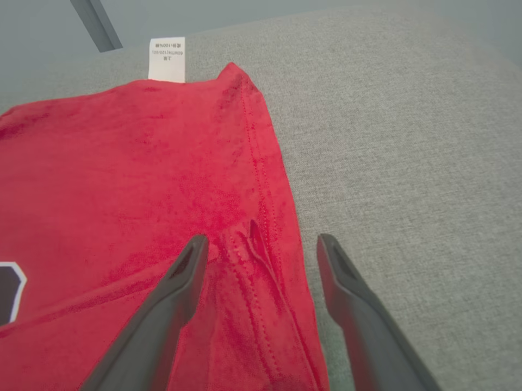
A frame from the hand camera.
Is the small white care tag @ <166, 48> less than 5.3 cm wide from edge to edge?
Yes
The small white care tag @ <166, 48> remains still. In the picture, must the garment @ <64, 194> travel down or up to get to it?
Up
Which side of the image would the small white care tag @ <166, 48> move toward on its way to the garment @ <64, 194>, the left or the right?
Left
